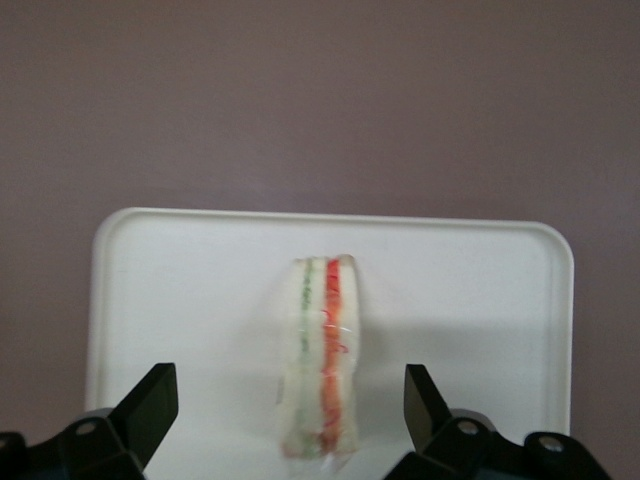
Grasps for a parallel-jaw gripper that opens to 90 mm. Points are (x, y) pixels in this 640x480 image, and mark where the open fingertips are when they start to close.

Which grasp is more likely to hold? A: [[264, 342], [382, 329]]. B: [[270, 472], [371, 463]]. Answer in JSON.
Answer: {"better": "A", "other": "misses"}

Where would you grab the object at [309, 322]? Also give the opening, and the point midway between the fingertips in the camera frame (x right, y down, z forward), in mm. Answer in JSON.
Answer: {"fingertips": [[272, 347], [373, 349]], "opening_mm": 72, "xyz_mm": [0, 74, 277]}

